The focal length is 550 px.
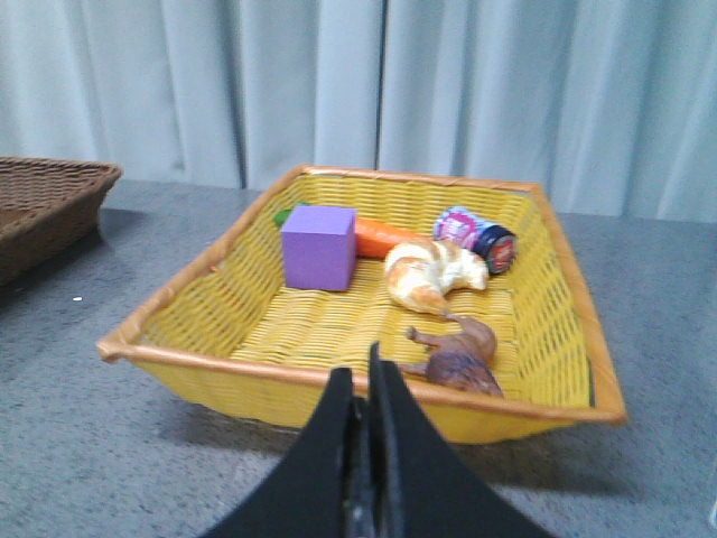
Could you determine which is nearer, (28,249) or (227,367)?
(227,367)

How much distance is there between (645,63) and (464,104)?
21.3 cm

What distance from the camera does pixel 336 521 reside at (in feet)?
0.209

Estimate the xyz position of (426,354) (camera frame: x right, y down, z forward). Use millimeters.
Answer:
(55, 75, 421)

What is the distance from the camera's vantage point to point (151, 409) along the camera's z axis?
375 mm

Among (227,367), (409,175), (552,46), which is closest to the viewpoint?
(227,367)

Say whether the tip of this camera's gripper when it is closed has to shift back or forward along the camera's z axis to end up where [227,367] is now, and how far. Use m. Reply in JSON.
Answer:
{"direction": "forward", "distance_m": 0.180}

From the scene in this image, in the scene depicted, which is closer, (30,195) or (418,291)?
(418,291)

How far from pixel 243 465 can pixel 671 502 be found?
9.68 inches

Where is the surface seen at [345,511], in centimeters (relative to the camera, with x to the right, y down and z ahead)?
(-0.1, 3.2, 6.9)

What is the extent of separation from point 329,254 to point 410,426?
1.344ft

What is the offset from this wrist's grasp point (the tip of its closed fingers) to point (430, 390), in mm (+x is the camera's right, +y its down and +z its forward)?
(37, 38, 171)

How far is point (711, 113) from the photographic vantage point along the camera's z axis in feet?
2.189

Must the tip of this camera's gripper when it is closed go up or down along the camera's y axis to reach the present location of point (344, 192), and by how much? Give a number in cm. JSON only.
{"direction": "up", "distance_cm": 10.5}

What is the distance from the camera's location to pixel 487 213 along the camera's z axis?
24.49 inches

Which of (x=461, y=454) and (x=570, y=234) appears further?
(x=570, y=234)

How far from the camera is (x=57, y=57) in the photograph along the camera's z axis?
0.776 m

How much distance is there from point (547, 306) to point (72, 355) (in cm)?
36.9

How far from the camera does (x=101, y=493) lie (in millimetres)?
312

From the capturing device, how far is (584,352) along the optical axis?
339mm

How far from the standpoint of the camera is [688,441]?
35.9cm

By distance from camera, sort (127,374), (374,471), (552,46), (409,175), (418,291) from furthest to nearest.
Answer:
(552,46)
(409,175)
(418,291)
(127,374)
(374,471)

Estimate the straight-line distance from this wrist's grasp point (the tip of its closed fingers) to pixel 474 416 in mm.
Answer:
197

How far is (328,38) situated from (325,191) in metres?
0.213

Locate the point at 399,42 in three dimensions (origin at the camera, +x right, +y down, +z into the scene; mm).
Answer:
(55, -265, 687)

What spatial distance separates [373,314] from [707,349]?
27.5 cm

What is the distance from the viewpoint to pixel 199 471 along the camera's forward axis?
32.7cm
